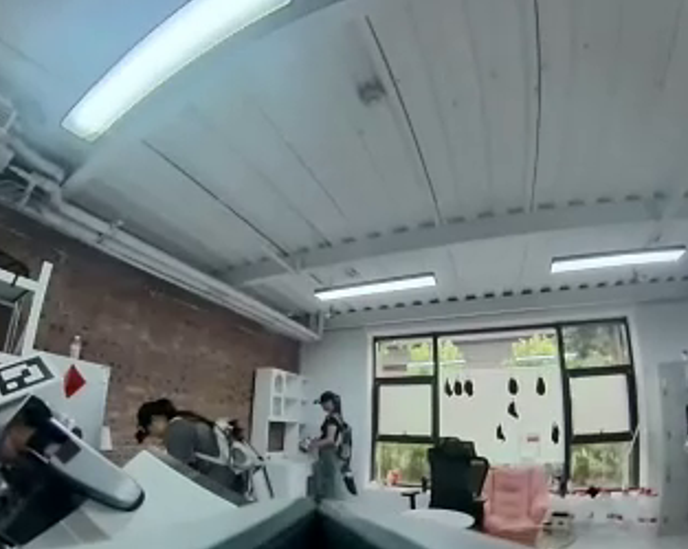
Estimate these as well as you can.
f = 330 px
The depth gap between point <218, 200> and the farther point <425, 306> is 6.7 ft.
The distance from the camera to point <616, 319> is 12.9 ft.
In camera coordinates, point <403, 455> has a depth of 14.0 ft.
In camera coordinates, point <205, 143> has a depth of 6.9 ft.
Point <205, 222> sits 9.6 ft from the camera.
